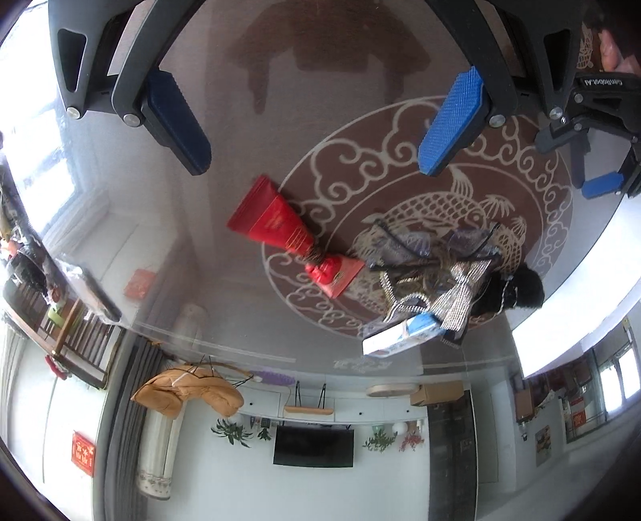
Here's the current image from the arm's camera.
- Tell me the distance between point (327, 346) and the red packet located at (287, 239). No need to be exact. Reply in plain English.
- Around 10 in.
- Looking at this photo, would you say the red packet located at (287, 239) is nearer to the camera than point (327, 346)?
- yes
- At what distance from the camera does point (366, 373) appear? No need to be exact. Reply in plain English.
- Looks like 18 in.
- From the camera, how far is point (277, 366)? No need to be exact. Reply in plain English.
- Depth: 17 in.
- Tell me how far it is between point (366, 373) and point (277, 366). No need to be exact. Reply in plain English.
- Approximately 7 in.
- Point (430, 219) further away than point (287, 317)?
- no
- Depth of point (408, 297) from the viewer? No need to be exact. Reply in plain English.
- About 8 in from the camera.
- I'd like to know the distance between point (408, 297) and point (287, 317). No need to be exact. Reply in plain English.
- About 6 in.
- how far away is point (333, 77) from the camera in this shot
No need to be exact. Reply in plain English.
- About 5 in.
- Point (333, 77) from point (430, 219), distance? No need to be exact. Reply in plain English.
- I'd say 5 in.
